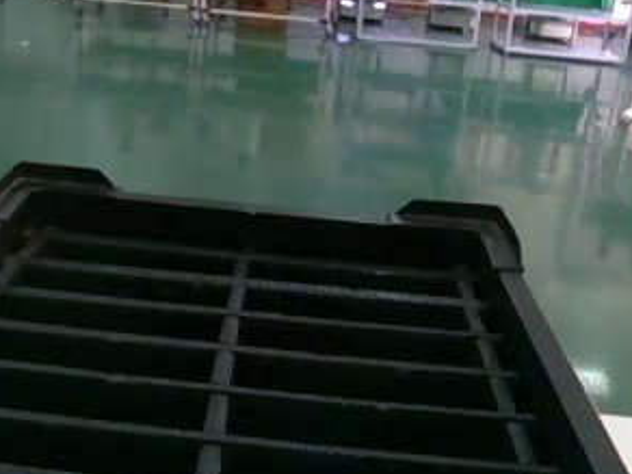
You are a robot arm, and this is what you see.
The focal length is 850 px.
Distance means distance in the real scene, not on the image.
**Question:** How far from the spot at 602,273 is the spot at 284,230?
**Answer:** About 248.3 cm.

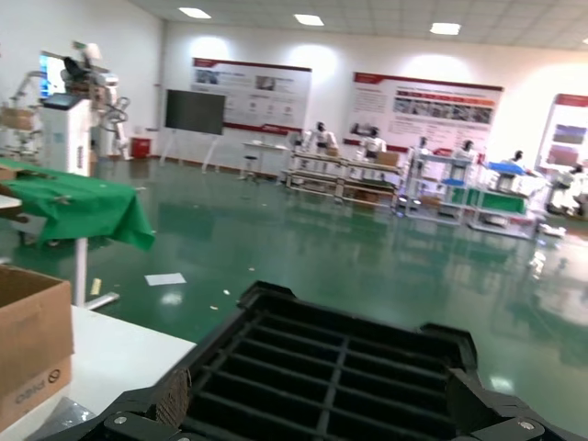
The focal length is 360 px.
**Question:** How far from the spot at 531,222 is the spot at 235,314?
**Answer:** About 650.5 cm.

